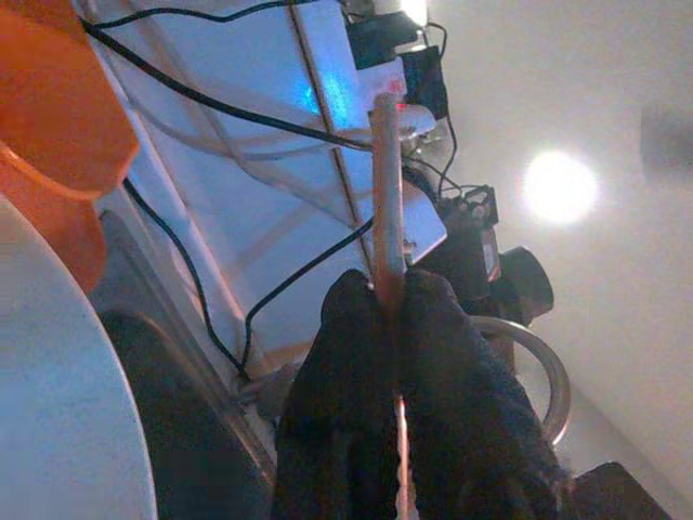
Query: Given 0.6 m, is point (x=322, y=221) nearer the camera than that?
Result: yes
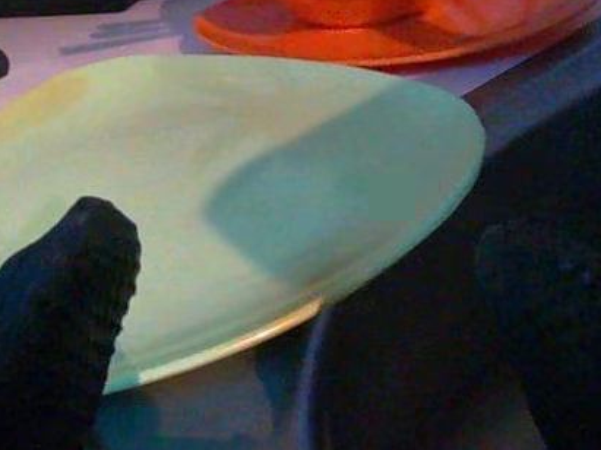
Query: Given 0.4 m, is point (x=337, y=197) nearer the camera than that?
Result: yes
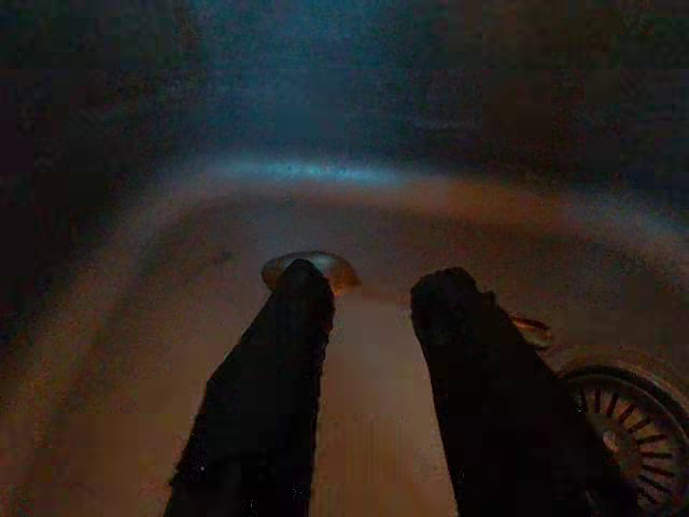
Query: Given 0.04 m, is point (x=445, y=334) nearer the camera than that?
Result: no
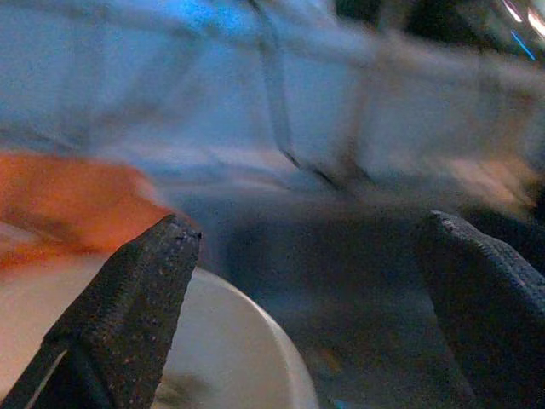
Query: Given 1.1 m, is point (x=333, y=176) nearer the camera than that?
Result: yes
